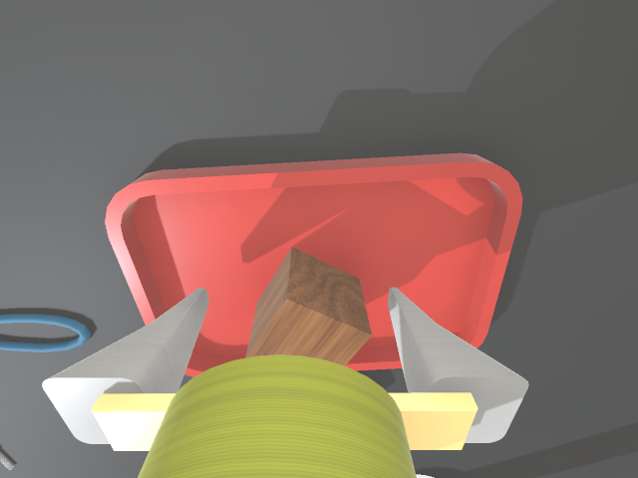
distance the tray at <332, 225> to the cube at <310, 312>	47 millimetres
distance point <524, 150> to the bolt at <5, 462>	416 millimetres
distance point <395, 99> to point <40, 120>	149 millimetres
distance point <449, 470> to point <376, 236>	252 millimetres
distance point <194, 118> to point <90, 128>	45 millimetres
